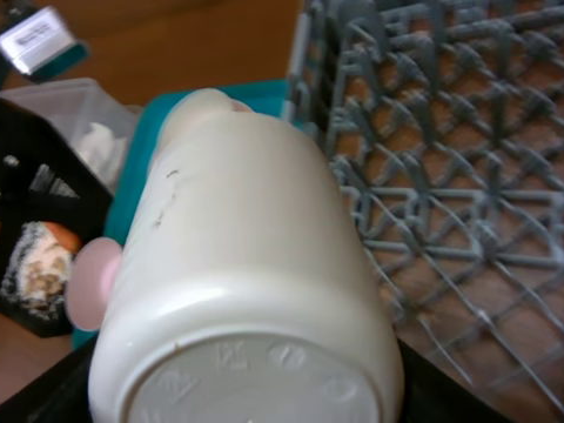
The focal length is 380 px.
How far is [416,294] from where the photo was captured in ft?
1.122

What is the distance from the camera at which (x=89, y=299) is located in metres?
0.488

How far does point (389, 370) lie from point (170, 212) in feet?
0.160

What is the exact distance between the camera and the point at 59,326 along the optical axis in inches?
21.34

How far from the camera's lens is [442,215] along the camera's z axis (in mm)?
345

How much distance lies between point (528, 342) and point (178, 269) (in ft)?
1.047

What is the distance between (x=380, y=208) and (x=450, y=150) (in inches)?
3.09

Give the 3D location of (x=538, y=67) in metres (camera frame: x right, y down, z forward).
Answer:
(0.220, -0.124, 0.350)

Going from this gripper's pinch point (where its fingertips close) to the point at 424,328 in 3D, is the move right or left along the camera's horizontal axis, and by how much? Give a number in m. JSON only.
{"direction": "right", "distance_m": 0.128}

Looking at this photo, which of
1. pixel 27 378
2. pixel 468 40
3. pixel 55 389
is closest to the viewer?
pixel 55 389

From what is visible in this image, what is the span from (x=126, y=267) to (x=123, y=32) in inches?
30.81

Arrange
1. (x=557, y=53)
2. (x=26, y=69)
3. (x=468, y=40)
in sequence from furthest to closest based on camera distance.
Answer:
(x=468, y=40), (x=557, y=53), (x=26, y=69)

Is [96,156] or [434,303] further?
[96,156]

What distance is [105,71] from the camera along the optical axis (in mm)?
703

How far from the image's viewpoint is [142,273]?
65 millimetres

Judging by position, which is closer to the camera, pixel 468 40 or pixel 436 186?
pixel 436 186

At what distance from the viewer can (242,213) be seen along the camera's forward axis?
7.1 centimetres

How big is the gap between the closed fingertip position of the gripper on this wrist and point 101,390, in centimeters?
3.9

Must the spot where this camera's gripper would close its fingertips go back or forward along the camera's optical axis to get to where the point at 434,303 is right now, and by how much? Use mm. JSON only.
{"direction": "forward", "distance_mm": 238}

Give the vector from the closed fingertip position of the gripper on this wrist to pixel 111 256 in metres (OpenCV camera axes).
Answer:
(-0.213, 0.025, 0.383)

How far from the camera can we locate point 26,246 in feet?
2.121

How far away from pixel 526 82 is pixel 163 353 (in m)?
0.396

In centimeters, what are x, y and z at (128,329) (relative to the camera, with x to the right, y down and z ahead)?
(-2.4, 1.9, 5.9)

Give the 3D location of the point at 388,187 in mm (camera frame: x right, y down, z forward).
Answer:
(99, -23, 373)

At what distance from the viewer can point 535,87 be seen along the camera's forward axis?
1.135 ft

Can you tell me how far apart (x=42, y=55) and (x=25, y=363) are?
0.555 meters

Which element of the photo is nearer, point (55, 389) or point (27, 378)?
point (55, 389)
